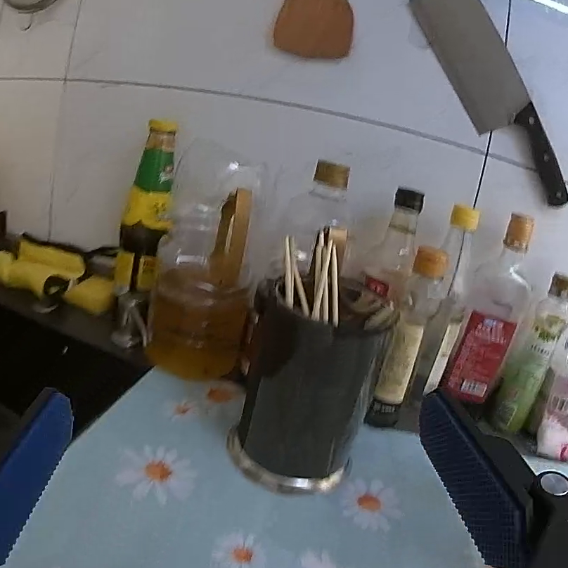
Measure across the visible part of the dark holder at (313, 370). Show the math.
Physical size ≈ 9.9 cm
Edges: (247, 379), (363, 413)
Size in pixels = sqrt((363 - 247)^2 + (413 - 379)^2) = 121 px
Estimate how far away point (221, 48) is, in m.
0.50
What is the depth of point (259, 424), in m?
0.34
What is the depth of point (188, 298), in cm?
44.9
